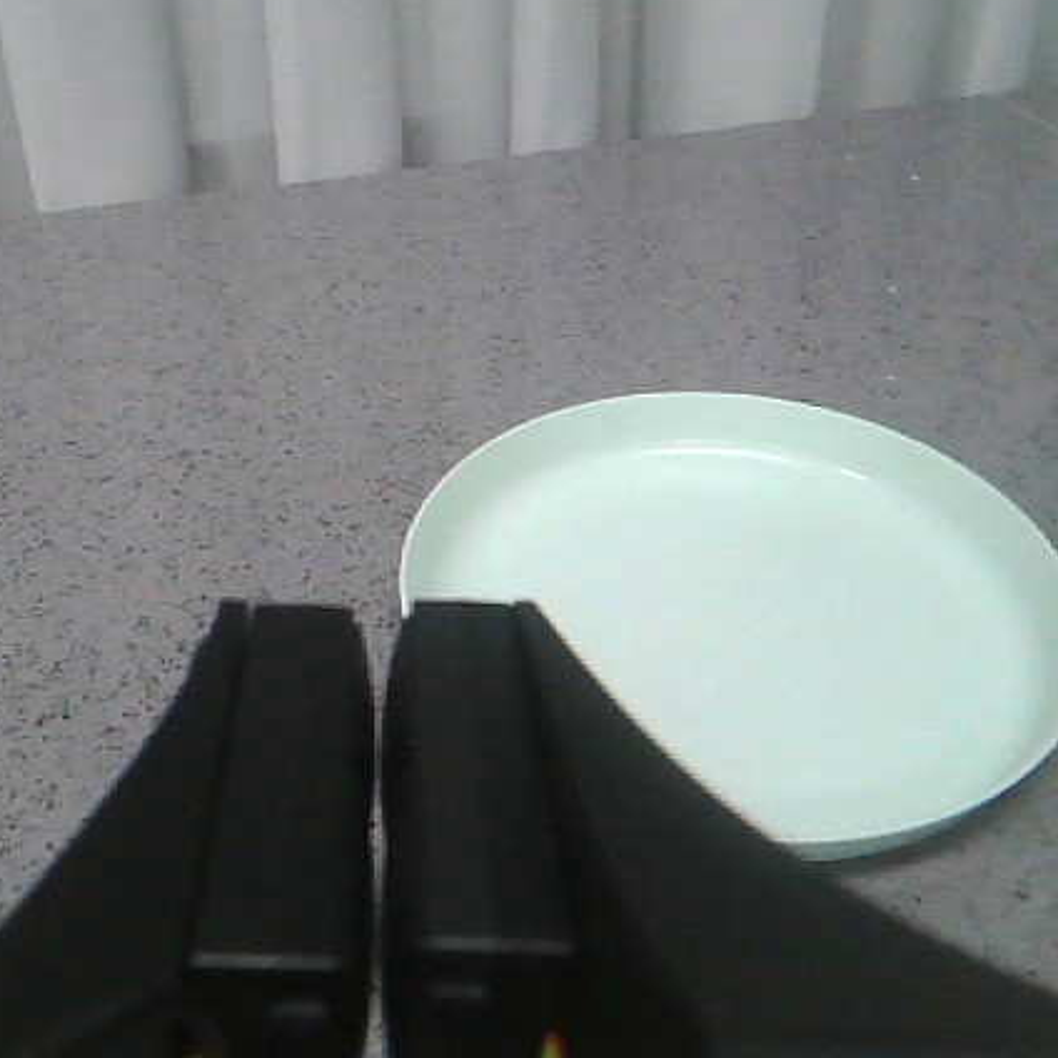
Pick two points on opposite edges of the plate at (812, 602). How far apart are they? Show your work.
Real size ≈ 18.3 cm
Edge pixels: (514, 429), (1040, 760)
Size in pixels = √((1040 - 514)² + (760 - 429)²) = 621 px
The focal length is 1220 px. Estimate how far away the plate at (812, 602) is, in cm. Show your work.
Distance = focal length × real size / size in pixels = 1220 × 18.3 / 621 = 36.0 cm
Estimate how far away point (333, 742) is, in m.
0.092
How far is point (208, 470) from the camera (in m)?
0.445
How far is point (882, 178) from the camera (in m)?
0.613
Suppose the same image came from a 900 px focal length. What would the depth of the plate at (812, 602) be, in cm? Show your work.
Distance = focal length × real size / size in pixels = 900 × 18.3 / 621 = 26.5 cm
